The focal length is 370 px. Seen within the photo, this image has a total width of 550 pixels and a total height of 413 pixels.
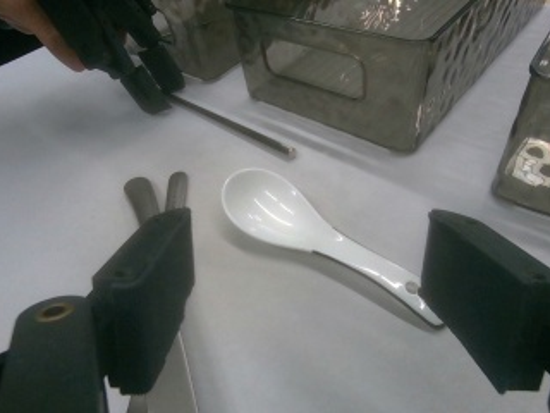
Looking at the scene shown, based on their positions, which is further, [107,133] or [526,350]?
[107,133]

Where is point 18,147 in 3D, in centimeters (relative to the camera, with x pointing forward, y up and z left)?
(32.2, 5.1, 22.3)

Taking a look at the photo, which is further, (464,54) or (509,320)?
(464,54)

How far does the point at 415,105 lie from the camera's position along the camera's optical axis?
216 millimetres

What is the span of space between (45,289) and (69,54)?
16.6 centimetres

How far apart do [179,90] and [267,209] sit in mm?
179

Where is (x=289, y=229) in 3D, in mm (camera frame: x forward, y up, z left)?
(216, -13, -8)

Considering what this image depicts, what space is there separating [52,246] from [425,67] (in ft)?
0.81

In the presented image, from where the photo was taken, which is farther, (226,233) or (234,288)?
(226,233)

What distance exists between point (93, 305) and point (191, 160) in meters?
0.22

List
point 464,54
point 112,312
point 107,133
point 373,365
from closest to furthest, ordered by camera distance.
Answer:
1. point 112,312
2. point 373,365
3. point 464,54
4. point 107,133

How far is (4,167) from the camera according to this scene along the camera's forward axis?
30.4 cm

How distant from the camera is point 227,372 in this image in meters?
0.17

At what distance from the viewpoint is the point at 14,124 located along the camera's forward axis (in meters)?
0.35

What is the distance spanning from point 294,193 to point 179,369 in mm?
111

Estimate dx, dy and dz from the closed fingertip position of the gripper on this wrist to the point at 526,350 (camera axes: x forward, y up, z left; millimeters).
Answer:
(-42, -21, -39)

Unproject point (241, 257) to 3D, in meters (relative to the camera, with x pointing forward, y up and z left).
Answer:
(0.210, -0.029, 0.019)

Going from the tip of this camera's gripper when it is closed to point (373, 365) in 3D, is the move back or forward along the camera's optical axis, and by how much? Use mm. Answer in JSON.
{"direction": "forward", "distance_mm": 50}

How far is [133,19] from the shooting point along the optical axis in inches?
11.59

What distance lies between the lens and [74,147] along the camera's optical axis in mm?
309

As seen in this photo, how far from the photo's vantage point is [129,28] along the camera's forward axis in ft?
0.98

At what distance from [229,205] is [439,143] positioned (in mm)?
145

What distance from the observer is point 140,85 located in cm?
29.7

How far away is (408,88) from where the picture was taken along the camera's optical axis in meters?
0.21

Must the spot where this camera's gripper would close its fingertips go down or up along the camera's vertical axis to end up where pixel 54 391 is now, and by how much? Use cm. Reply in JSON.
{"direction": "down", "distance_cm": 1.7}

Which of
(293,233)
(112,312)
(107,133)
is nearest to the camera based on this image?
(112,312)

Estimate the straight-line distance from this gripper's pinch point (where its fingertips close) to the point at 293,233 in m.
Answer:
0.10
